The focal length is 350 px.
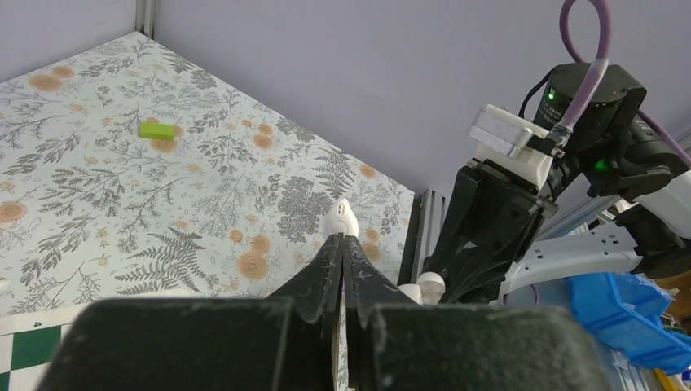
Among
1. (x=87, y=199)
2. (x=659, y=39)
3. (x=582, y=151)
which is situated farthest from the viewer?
(x=659, y=39)

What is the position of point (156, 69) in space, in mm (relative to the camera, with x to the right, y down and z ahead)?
(-381, -259, 693)

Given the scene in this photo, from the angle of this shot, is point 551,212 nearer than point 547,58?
Yes

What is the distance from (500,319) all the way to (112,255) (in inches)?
20.50

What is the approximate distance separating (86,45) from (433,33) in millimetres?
643

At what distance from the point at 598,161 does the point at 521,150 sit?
0.14 metres

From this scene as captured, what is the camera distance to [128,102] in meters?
0.61

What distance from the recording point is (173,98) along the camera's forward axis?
2.182ft

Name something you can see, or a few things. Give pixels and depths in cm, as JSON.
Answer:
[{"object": "tiny white earbud", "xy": [340, 218], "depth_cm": 14.9}]

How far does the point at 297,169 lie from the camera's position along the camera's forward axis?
697 mm

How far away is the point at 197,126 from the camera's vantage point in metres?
0.65

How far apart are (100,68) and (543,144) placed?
73.1cm

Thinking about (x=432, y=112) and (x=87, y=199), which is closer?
(x=87, y=199)

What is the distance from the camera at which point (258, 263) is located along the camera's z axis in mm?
529

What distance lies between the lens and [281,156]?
0.70 meters

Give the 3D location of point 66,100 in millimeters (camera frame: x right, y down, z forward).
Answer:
(-452, -159, 557)

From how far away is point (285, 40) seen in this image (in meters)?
0.71

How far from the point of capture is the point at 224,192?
58.2 cm
